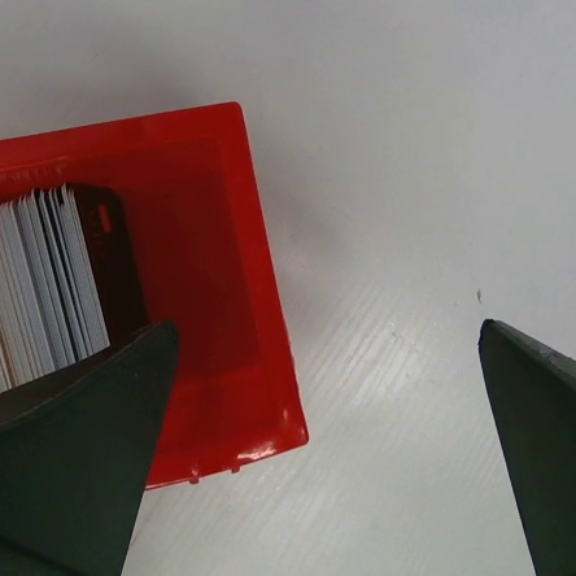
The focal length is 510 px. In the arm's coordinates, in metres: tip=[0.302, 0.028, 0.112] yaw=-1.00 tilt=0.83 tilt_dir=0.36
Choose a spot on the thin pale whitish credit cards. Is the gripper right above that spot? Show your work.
Thin pale whitish credit cards: pixel (4, 297)
Spot straight below the gripper: (277, 289)
Error right in the picture ≈ -0.101 m
Error up in the picture ≈ 0.007 m
Picture right, in the arm's axes = (cos(yaw), sin(yaw)) = (cos(-1.00), sin(-1.00)) = (0.540, -0.841)
Picture up, in the arm's axes = (-sin(yaw), cos(yaw)) = (0.841, 0.540)
Move = error right × picture right + error up × picture up = -0.101 × (0.540, -0.841) + 0.007 × (0.841, 0.540) = (-0.049, 0.089) m
Target = tip + move = (0.302, 0.028) + (-0.049, 0.089) = (0.253, 0.117) m
Distance to move = √((-0.049)² + 0.089²) = 0.102 m
Lined up (within 0.02 m)? 0.102 ≥ 0.02, so no
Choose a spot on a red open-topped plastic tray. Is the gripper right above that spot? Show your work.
Red open-topped plastic tray: pixel (226, 278)
Spot straight below the gripper: (277, 289)
Error right in the picture ≈ -0.025 m
Error up in the picture ≈ 0.006 m
Picture right, in the arm's axes = (cos(yaw), sin(yaw)) = (cos(-1.00), sin(-1.00)) = (0.540, -0.841)
Picture up, in the arm's axes = (-sin(yaw), cos(yaw)) = (0.841, 0.540)
Move = error right × picture right + error up × picture up = -0.025 × (0.540, -0.841) + 0.006 × (0.841, 0.540) = (-0.008, 0.024) m
Target = tip + move = (0.302, 0.028) + (-0.008, 0.024) = (0.294, 0.052) m
Distance to move = √((-0.008)² + 0.024²) = 0.025 m
Lined up (within 0.02 m)? 0.025 ≥ 0.02, so no
